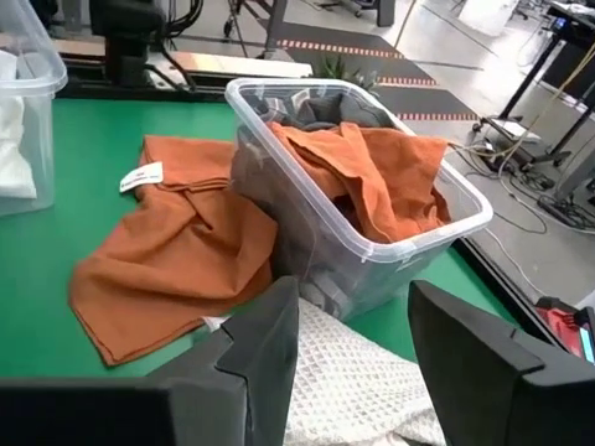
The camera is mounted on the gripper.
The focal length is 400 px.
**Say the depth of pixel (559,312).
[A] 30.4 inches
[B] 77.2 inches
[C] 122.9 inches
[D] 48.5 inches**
[D]

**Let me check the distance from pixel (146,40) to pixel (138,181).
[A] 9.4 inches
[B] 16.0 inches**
[A]

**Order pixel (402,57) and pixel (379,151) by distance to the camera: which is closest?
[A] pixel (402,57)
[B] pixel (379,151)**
[B]

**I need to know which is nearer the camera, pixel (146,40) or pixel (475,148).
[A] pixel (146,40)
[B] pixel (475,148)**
[A]

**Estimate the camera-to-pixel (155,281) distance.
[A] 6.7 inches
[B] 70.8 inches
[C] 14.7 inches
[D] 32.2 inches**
[C]

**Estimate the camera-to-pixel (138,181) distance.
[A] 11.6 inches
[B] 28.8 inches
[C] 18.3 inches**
[C]

